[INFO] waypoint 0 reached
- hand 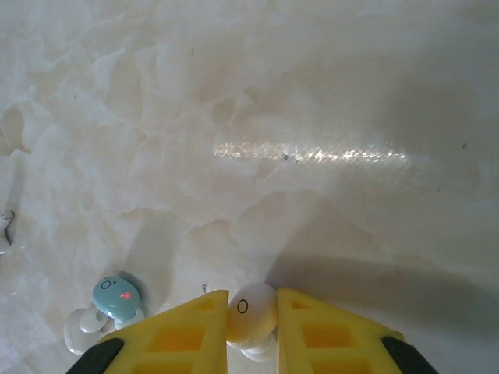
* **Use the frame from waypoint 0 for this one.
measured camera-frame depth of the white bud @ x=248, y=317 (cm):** 8.9
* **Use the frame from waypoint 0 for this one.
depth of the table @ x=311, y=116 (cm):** 8.6
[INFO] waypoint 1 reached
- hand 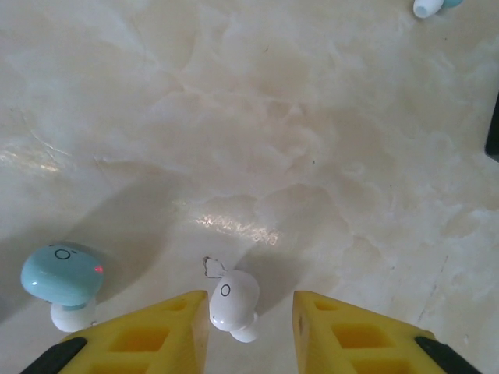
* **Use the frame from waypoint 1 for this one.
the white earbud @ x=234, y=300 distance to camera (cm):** 10.5
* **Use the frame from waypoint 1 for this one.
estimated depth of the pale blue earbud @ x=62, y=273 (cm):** 8.6
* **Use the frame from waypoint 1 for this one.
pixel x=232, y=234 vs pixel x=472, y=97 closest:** pixel x=232, y=234
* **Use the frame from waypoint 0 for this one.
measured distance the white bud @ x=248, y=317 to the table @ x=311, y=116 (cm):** 6.0
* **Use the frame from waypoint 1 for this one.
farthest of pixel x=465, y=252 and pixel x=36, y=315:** pixel x=465, y=252
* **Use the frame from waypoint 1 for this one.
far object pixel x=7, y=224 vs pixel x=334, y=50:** pixel x=334, y=50
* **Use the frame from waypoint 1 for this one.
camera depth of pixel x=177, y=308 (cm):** 8.0
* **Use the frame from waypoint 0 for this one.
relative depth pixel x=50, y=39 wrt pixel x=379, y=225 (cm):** 6.4
